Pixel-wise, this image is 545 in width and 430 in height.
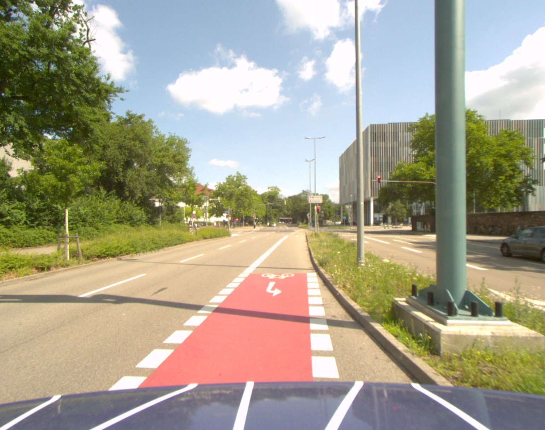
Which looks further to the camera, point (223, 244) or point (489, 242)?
point (489, 242)

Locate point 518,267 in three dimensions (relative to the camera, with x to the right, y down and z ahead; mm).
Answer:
(9094, 1997, 12734)

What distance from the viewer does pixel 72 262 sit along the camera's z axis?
12.3m

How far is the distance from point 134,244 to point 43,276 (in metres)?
5.54

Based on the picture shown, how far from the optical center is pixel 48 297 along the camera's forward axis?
23.7 feet

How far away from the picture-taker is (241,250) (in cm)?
1822

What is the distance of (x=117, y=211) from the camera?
1025 inches

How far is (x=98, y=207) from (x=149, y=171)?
931 centimetres

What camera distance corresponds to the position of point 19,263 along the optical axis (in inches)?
369

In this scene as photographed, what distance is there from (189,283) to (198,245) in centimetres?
1339

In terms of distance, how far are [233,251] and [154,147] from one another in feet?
57.6

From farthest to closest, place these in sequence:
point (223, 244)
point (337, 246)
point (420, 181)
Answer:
point (420, 181), point (223, 244), point (337, 246)

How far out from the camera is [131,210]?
27.1 m

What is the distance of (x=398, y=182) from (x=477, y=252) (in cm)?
2553

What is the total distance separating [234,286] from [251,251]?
9.42m

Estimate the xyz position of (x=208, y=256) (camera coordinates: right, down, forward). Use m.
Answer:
(-3.20, 2.02, 15.46)

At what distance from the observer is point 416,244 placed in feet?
77.3

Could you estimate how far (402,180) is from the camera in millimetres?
42484

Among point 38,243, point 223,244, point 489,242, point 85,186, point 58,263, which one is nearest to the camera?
point 58,263

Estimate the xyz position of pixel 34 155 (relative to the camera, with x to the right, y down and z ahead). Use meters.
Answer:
(-12.39, -3.05, 15.85)

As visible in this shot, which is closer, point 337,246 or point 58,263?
point 58,263

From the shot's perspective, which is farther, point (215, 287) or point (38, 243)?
point (38, 243)

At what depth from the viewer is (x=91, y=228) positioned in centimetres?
2179
